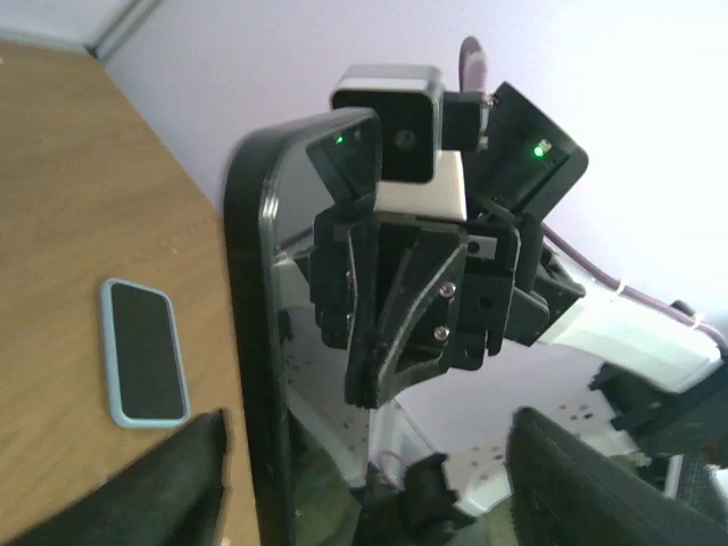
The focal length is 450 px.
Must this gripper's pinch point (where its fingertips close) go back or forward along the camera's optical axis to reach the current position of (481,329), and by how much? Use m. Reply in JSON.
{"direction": "forward", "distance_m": 0.114}

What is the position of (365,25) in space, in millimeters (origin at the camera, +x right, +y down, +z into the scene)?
(5, -367, 644)

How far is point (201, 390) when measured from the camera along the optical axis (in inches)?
18.75

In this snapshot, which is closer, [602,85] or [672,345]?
[672,345]

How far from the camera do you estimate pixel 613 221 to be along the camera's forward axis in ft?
2.25

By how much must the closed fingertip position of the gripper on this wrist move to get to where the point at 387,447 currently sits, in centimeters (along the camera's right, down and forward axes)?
(4.1, 24.6, 64.0)

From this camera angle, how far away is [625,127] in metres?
0.64

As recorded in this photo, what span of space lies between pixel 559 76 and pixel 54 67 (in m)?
0.68

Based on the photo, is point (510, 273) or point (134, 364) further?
point (134, 364)

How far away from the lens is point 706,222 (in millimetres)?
666

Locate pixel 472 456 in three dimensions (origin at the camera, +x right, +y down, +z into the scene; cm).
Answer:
(12.7, 20.6, 51.2)

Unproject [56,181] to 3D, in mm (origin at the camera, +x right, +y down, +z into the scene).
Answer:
(-323, -102, 467)

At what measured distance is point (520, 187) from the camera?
25.6 cm

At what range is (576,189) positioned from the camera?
678 mm

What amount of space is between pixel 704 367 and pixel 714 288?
425 millimetres

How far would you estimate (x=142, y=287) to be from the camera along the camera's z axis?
0.47 metres

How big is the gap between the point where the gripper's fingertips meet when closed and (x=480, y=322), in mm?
129

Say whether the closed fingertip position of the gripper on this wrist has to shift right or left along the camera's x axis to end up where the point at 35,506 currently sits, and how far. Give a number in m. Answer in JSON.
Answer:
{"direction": "left", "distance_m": 0.221}

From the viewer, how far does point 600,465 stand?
0.219 feet

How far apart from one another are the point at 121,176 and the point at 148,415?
321 millimetres

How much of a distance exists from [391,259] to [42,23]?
0.68 metres

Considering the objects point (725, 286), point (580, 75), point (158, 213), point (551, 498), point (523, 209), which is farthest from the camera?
point (725, 286)

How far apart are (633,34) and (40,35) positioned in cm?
80.2

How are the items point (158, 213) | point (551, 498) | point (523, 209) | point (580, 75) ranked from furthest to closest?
1. point (580, 75)
2. point (158, 213)
3. point (523, 209)
4. point (551, 498)

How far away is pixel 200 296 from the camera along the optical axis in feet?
1.84

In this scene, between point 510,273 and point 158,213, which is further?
point 158,213

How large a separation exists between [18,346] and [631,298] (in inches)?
19.60
